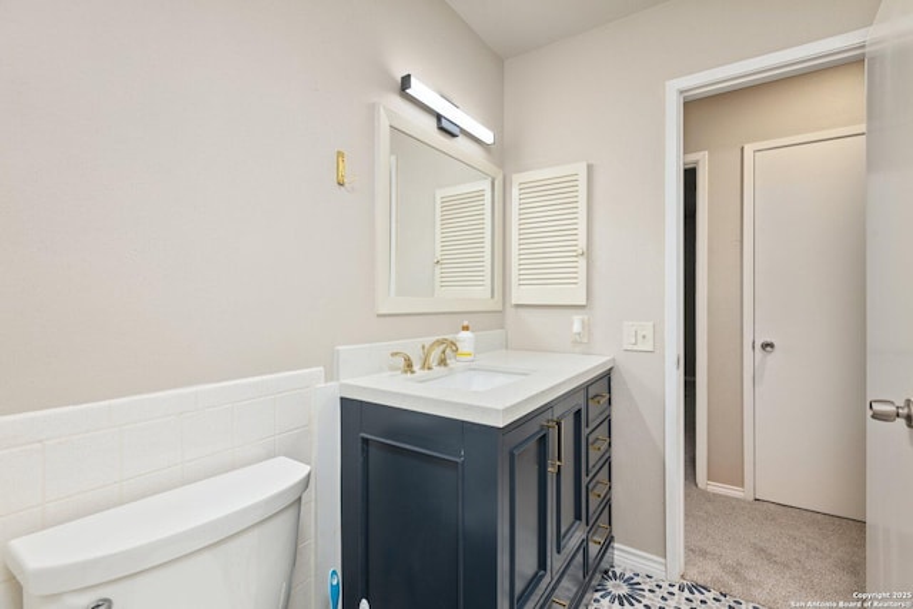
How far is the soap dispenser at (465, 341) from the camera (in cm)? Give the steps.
Edges: (465, 321), (465, 360)
True span ≈ 16.1 cm
Span in pixels = 360 − 321 = 39 px
Focal length ≈ 420 px
Depth = focal length × true span ÷ span in pixels = 420 × 16.1 ÷ 39 = 173.4 cm
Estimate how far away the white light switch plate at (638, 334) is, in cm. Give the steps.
Edges: (622, 336), (654, 336)
True span ≈ 14.1 cm
Span in pixels = 654 − 622 = 32 px
Depth = focal length × true span ÷ span in pixels = 420 × 14.1 ÷ 32 = 185.1 cm
